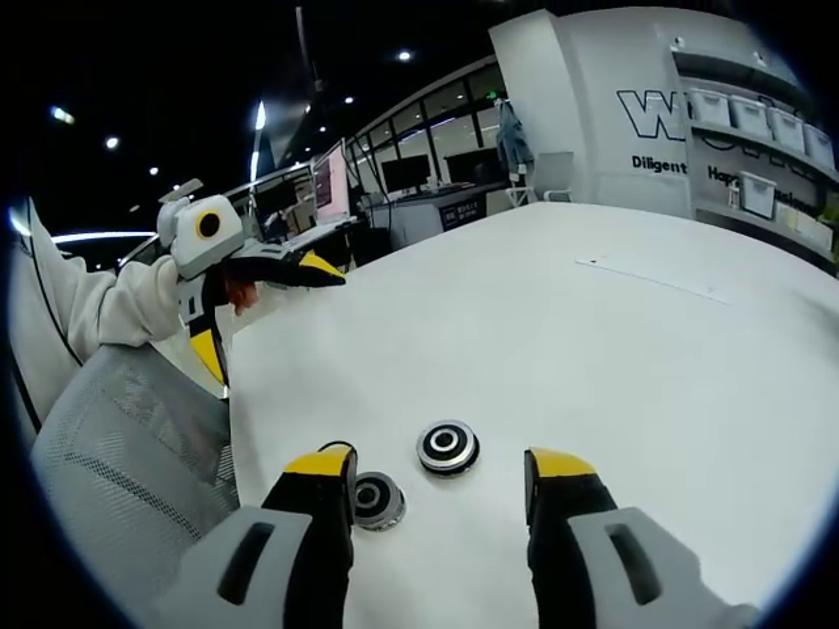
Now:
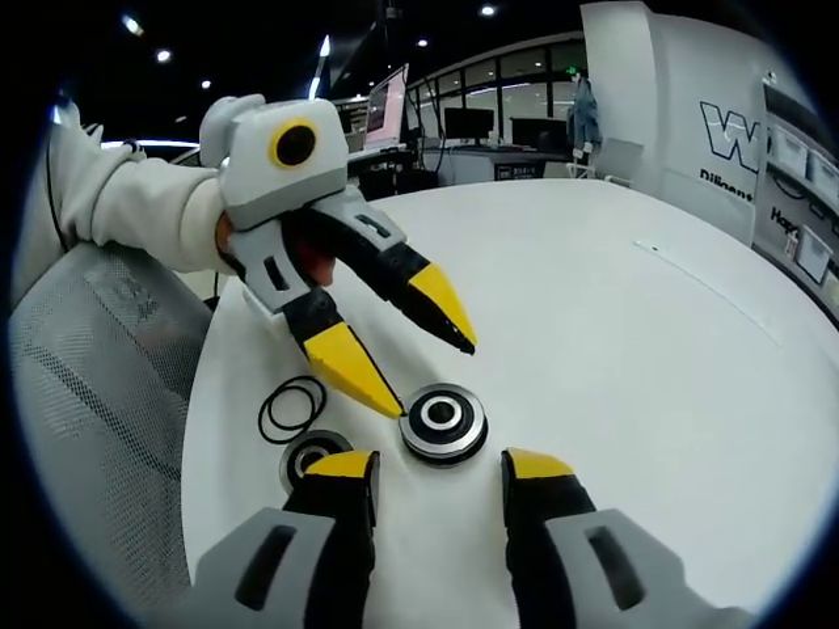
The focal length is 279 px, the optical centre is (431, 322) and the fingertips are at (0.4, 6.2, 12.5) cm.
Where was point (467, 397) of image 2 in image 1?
[461, 426]
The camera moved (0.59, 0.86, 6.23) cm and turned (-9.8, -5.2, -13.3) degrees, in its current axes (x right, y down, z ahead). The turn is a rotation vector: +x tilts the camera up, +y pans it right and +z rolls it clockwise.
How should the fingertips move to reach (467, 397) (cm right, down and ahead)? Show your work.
In image 1: (461, 426)
Lens distortion: too large to triangulate
Estimated depth ≈ 13.4 cm
Right of the camera = (x − centre x) × depth / focal length = (467 − 431) × 13.4 / 279 = 1.7 cm
Down from the camera = (y − centre y) × depth / focal length = (397 − 322) × 13.4 / 279 = 3.6 cm
From the fingertips = (right, down, depth) − fingertips = (1.7, 3.6, 13.4) − (0.4, 6.2, 12.5) = (1.3, -2.6, 0.9) cm
Between the fingers? no
